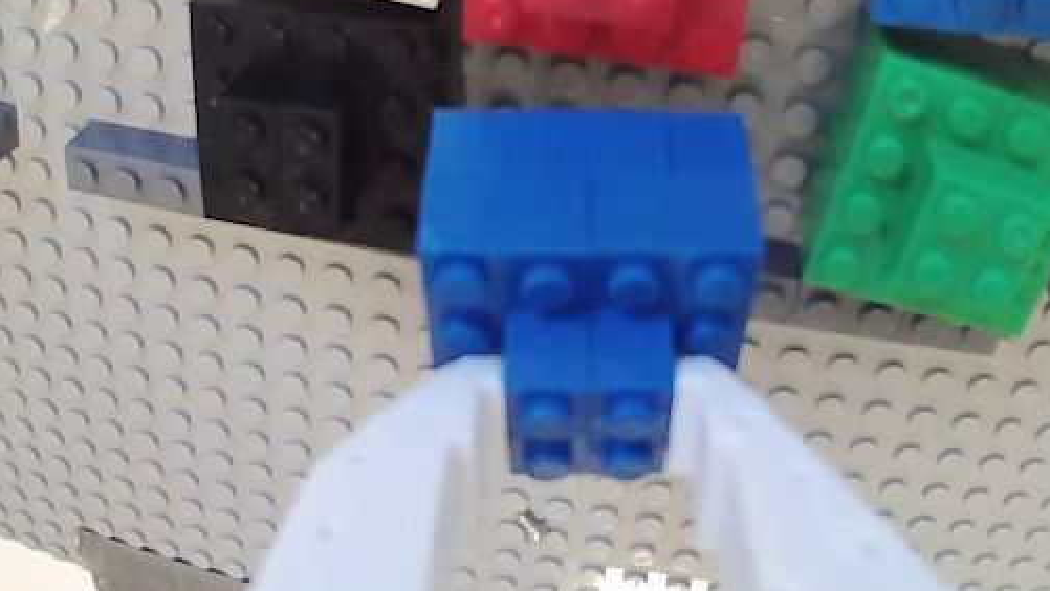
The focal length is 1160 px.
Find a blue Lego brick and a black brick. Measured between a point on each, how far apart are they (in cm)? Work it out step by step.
Blue Lego brick: pixel (589, 237), depth ≈ 11.4 cm
Black brick: pixel (302, 112), depth ≈ 13.3 cm
Gap across the image ≈ 3.6 cm
Depth gap = 13.3 - 11.4 = 1.9 cm
Straight-line distance = sqrt(gap across the image^2 + depth gap^2) = sqrt(3.6^2 + 1.9^2) = 4.1 cm
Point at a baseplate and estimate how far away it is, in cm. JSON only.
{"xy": [84, 319], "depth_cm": 19.7}
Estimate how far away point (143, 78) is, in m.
0.169
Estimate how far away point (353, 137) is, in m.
0.139
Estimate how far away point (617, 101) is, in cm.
16.0
